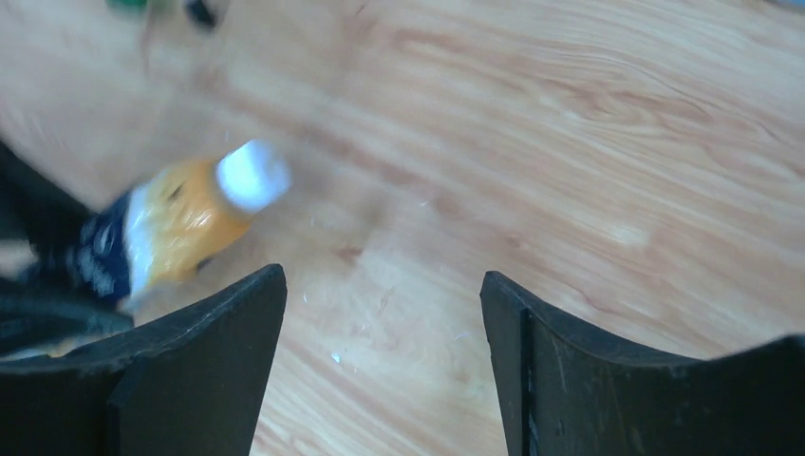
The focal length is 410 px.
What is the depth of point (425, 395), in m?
0.257
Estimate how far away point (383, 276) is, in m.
0.276
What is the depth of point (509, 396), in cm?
11.0
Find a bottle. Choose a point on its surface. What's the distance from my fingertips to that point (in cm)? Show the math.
Where the fingertips would meet: pixel (382, 275), depth ≈ 14.9 cm
Bottle: pixel (146, 242), depth ≈ 18.4 cm
Forward = object depth - fingertip depth = 18.4 - 14.9 = 3.5 cm
Right of the fingertips ≈ -10.8 cm
Down from the fingertips ≈ -1.0 cm
Straight-line distance = √(forward² + right² + down²) = √(3.5² + (-10.8)² + (-1.0)²) = 11.4 cm
